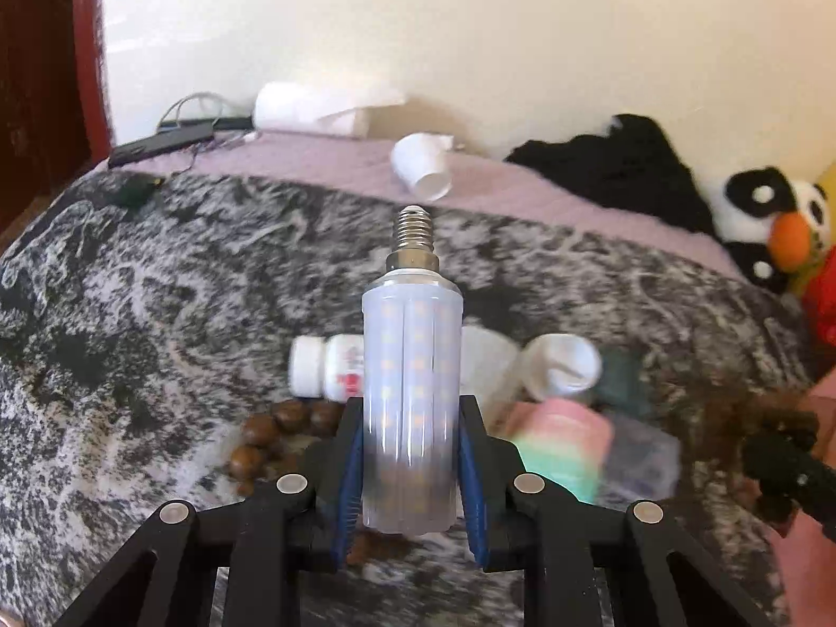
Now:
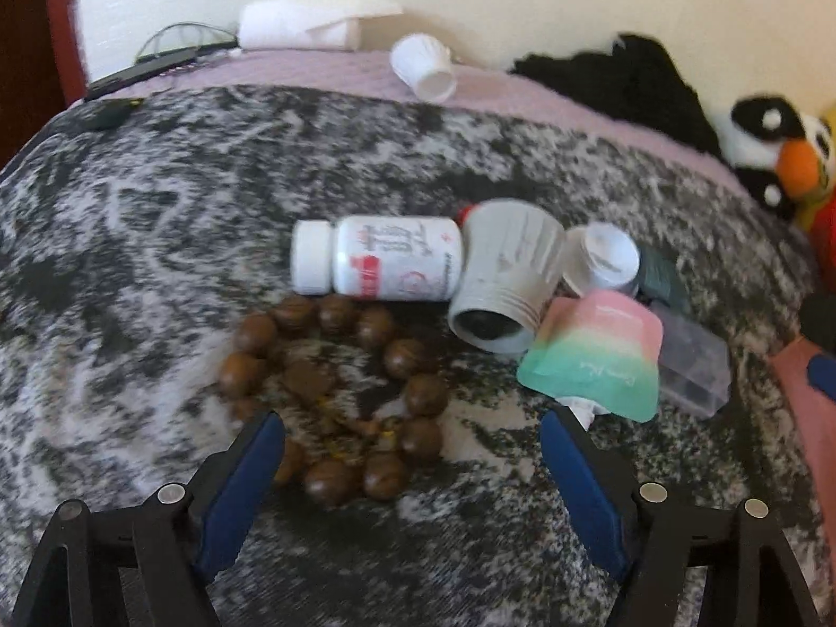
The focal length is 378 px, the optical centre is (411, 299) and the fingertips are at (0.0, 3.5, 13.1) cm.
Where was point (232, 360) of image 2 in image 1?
[240, 450]
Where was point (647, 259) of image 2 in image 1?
[608, 366]
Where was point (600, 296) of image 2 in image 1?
[555, 404]
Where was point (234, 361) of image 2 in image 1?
[241, 451]
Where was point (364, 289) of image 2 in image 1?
[348, 398]
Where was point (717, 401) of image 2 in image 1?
[662, 494]
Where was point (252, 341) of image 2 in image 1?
[257, 436]
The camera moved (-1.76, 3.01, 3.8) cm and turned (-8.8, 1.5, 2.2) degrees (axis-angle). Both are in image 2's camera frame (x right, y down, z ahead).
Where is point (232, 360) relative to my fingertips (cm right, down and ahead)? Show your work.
Match in image 1: (240, 450)
Lens distortion: too large to triangulate
Depth by eye ~ 13.8 cm
Right of the camera ~ -7.2 cm
Down from the camera ~ 2.5 cm
Offset = (right, down, depth) - fingertips = (-7.2, 2.5, 13.8) - (0.0, 3.5, 13.1) = (-7.2, -1.0, 0.7) cm
Between the fingers? no
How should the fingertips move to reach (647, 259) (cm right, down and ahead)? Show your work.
Match in image 1: (608, 366)
Lens distortion: too large to triangulate
Depth by eye ~ 21.6 cm
Right of the camera ~ 15.8 cm
Down from the camera ~ -2.7 cm
Offset = (right, down, depth) - fingertips = (15.8, -2.7, 21.6) - (0.0, 3.5, 13.1) = (15.8, -6.2, 8.5) cm
Between the fingers? no
